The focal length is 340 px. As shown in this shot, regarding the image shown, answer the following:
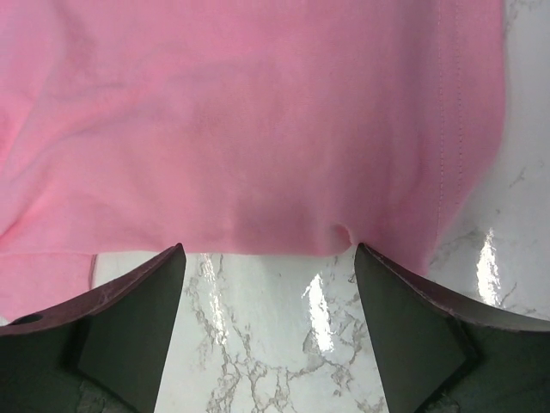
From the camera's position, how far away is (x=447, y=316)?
74 mm

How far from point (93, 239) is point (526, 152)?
248 mm

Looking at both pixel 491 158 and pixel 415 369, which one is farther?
pixel 491 158

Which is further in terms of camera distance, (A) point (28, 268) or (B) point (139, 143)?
(A) point (28, 268)

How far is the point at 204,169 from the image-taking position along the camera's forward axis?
186 millimetres

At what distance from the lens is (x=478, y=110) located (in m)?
0.130

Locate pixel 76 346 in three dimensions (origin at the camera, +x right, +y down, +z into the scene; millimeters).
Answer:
(-41, 29, 69)

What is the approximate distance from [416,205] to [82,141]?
8.26 inches

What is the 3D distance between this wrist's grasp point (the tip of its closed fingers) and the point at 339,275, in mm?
38

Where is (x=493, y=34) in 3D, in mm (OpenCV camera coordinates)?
(83, -65, 125)

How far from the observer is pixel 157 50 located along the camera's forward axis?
19.1 centimetres

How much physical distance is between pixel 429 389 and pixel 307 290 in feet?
0.299

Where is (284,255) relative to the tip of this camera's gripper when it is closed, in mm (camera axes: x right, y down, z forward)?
(7, 4, 24)

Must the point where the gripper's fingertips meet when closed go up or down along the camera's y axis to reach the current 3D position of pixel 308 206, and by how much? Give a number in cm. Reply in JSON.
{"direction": "up", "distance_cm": 2.1}

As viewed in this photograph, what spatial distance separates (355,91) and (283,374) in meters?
0.149

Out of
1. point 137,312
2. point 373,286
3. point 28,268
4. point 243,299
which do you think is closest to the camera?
point 137,312

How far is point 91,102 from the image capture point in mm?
217

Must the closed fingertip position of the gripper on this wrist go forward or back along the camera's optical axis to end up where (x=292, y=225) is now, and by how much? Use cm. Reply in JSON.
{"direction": "forward", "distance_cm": 1.9}

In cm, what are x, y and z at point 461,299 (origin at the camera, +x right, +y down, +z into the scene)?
(4.9, 2.4, 8.7)

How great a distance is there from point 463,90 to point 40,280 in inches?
12.13

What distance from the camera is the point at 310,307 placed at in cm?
17.0

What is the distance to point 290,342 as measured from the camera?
0.580 feet

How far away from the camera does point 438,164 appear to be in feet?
0.453

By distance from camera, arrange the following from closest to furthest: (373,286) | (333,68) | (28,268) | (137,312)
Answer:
(137,312) → (373,286) → (333,68) → (28,268)

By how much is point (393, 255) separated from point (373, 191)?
0.098ft

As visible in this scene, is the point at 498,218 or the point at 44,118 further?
the point at 44,118

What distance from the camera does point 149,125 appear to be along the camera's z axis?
19.9 centimetres
